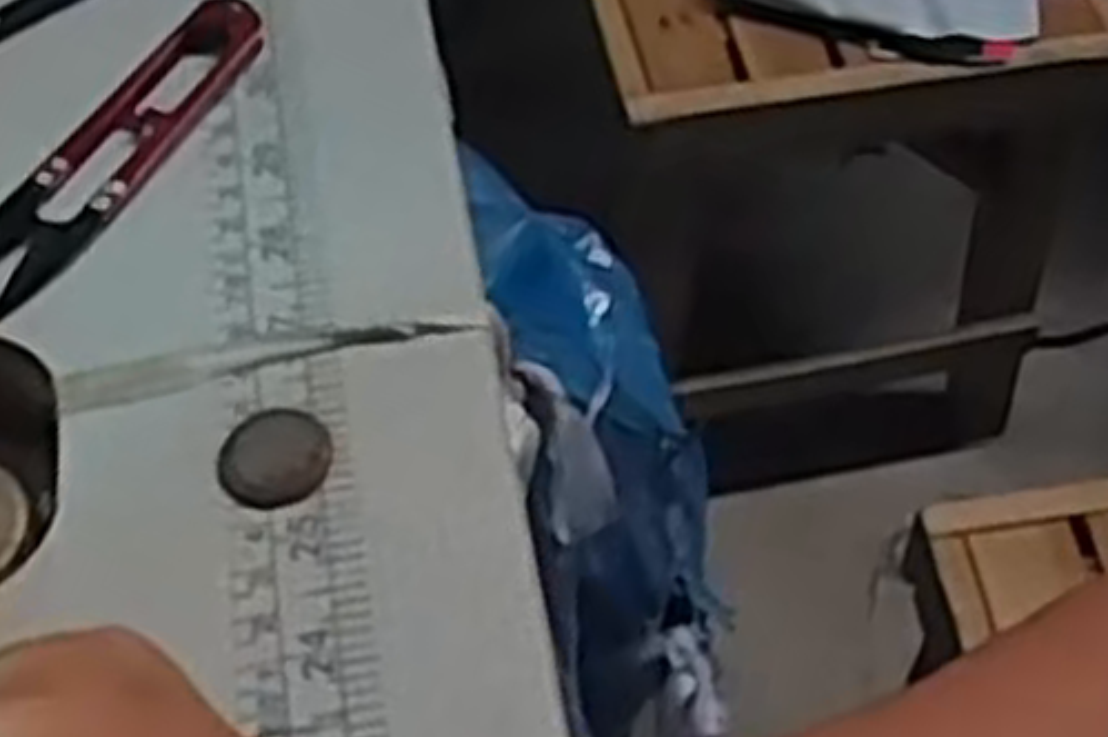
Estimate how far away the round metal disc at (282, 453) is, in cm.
36.0
